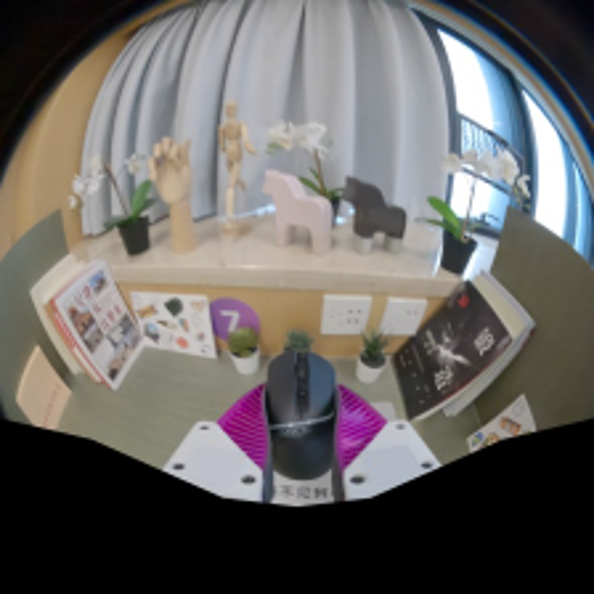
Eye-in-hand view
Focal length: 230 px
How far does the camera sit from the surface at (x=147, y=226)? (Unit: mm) 429 millimetres, roughly.
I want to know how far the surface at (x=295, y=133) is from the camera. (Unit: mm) Roughly 384 millimetres.
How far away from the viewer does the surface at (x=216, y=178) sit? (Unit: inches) Depth: 24.7 inches.
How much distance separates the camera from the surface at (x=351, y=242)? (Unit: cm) Somewhere near 49.2 centimetres.
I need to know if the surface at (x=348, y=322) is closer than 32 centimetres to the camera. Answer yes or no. no
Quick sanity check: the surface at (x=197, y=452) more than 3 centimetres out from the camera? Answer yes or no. yes
